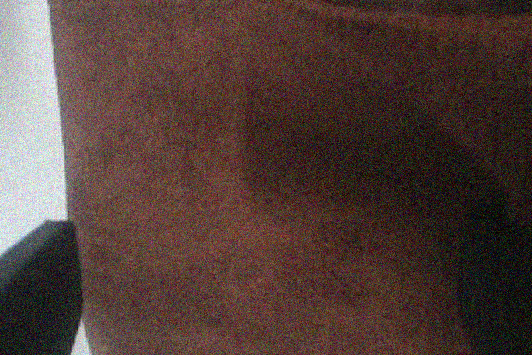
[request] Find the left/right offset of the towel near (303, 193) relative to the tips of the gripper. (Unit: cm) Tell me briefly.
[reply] 0.9 cm to the right.
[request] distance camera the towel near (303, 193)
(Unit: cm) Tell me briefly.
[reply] Around 14.0 cm.
